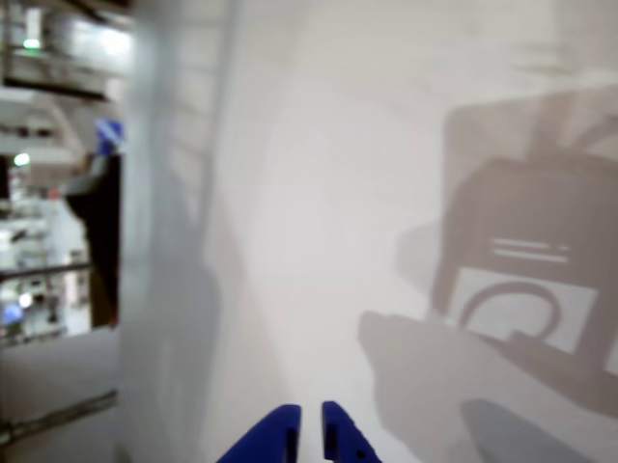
Q1. From the camera, how far is the spot at (601, 274) in cm? No need to be exact.
A1. 8

Q2. How far apart are the spot at (605, 355) and the spot at (246, 134) in real space, point to point in cm? No need to be exact.
A2. 17

Q3. Find the depth of the spot at (428, 124). Give it in cm. No need to be exact.
A3. 10

Q4. Of the spot at (246, 134) and the spot at (526, 290), which has the smaller depth?
A4. spot at (526, 290)

